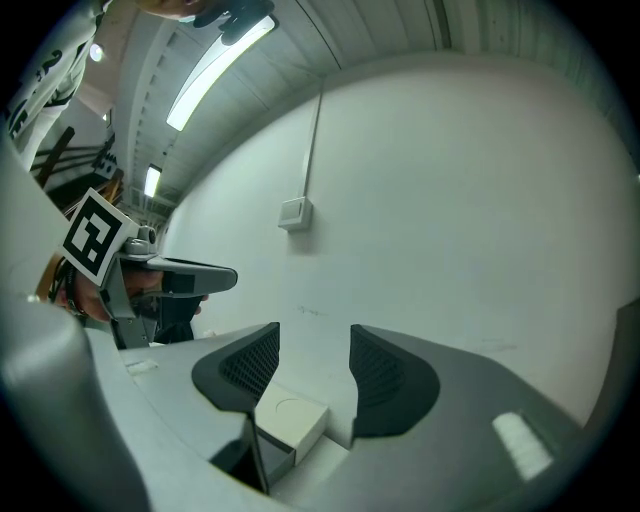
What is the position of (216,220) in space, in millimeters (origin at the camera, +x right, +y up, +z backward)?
(-597, 189, -785)

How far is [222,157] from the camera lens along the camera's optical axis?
1.167 meters

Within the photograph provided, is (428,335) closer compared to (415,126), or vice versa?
(428,335)

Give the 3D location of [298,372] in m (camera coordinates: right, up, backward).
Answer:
(-0.051, -0.309, -0.330)

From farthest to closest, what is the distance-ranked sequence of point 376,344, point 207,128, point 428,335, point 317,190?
point 207,128, point 317,190, point 428,335, point 376,344

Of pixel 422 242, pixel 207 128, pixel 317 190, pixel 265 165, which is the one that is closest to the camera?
pixel 422 242

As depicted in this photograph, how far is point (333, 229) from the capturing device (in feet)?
1.254

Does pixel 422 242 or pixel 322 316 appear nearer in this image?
pixel 422 242

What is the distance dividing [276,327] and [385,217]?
31.5 cm

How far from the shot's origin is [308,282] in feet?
1.251

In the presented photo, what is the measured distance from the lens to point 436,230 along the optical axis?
262 mm

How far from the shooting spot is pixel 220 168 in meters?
1.076

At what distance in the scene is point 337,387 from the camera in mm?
276

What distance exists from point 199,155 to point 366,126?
7.139ft

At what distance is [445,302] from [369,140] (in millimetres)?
475

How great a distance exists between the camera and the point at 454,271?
229 millimetres

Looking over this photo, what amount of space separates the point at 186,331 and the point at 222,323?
0.397 meters

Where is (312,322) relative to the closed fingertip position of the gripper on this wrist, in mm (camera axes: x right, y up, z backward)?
(-7, -117, -243)

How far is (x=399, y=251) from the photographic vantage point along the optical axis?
0.291 m

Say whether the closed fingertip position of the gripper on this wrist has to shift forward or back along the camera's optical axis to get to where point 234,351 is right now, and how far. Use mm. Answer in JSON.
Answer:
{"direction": "back", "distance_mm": 43}

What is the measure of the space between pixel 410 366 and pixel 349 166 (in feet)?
1.536

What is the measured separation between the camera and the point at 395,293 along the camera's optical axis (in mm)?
277

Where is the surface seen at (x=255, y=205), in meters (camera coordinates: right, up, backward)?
(-0.263, 0.197, -0.594)

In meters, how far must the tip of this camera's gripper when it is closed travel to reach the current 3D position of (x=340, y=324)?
0.241

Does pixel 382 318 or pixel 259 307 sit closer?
pixel 382 318

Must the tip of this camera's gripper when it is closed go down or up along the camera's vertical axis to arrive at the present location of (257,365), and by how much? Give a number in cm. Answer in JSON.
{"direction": "down", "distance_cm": 1.9}

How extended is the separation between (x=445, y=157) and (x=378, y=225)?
0.255 meters
